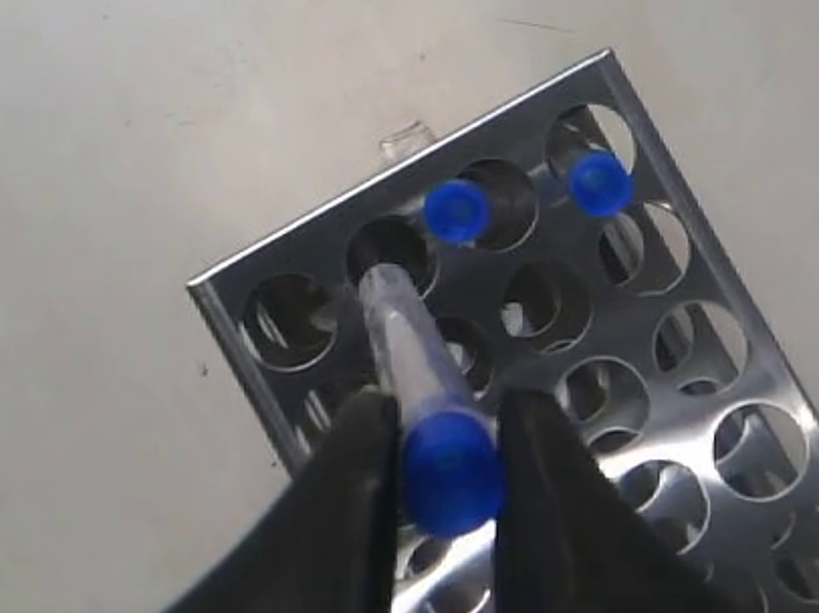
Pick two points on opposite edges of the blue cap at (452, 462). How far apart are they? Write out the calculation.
True span ≈ 1.6 cm
Opposite edges: (452, 412), (452, 537)
Apparent span = 537 - 412 = 125 px
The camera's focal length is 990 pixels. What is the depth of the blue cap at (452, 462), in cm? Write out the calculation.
Distance = focal length * true span / apparent span = 990 * 1.6 / 125 = 12.7 cm
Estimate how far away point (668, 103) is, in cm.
31.5
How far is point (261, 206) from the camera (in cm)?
30.2
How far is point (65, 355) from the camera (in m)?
0.295
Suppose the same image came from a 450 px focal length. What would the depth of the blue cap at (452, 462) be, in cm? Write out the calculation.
Distance = focal length * true span / apparent span = 450 * 1.6 / 125 = 5.8 cm
